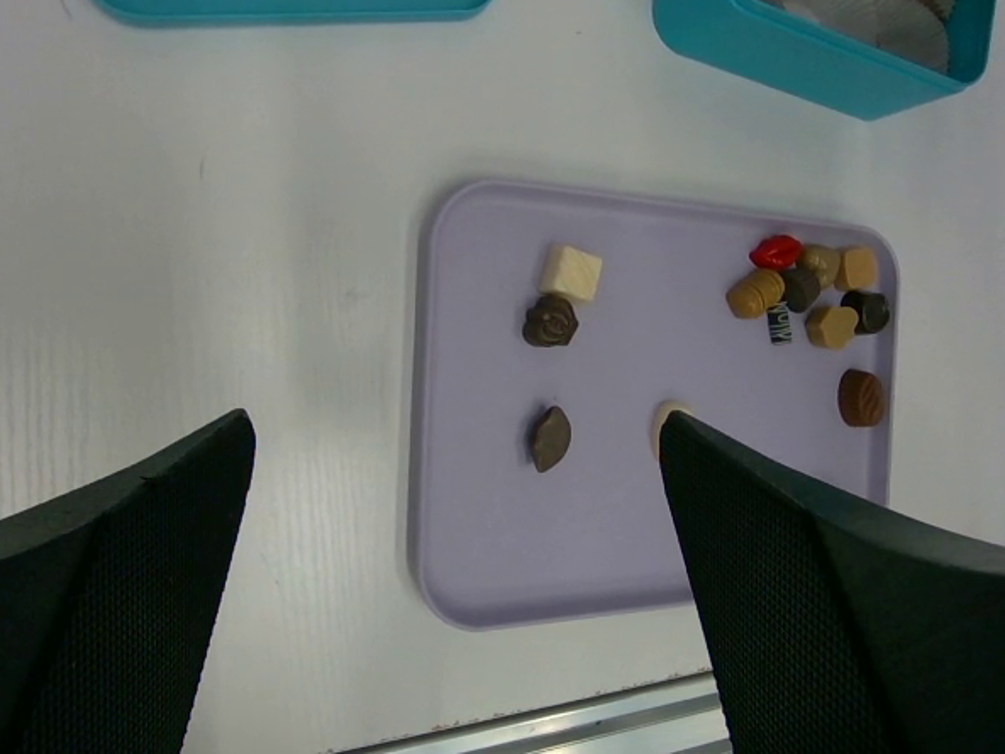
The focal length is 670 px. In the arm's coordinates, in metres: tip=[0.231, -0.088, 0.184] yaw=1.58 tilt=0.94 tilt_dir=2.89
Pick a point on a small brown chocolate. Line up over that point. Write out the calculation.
Small brown chocolate: at (549, 436)
Where the gripper would land: (339, 395)
Error right in the image ≈ 0.102 m
Error up in the image ≈ -0.021 m
Image right, in the arm's axes = (cos(yaw), sin(yaw)) = (cos(1.58), sin(1.58)) = (-0.009, 1.000)
Image up, in the arm's axes = (-sin(yaw), cos(yaw)) = (-1.000, -0.009)
Move = error right · image right + error up · image up = 0.102 · (-0.009, 1.000) + (-0.021) · (-1.000, -0.009) = (0.020, 0.102) m
Goal = tip + move = (0.231, -0.088) + (0.020, 0.102) = (0.251, 0.014) m
Length of the move = √(0.020² + 0.102²) = 0.104 m
Lined up already (within 0.02 m)? 0.104 ≥ 0.02, so no
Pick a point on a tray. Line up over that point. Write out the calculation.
Tray: at (512, 543)
Where the gripper would land: (339, 395)
Error right in the image ≈ 0.087 m
Error up in the image ≈ -0.077 m
Image right, in the arm's axes = (cos(yaw), sin(yaw)) = (cos(1.58), sin(1.58)) = (-0.009, 1.000)
Image up, in the arm's axes = (-sin(yaw), cos(yaw)) = (-1.000, -0.009)
Move = error right · image right + error up · image up = 0.087 · (-0.009, 1.000) + (-0.077) · (-1.000, -0.009) = (0.076, 0.088) m
Goal = tip + move = (0.231, -0.088) + (0.076, 0.088) = (0.307, 0.000) m
Length of the move = √(0.076² + 0.088²) = 0.116 m
Lined up already (within 0.02 m)? 0.116 ≥ 0.02, so no
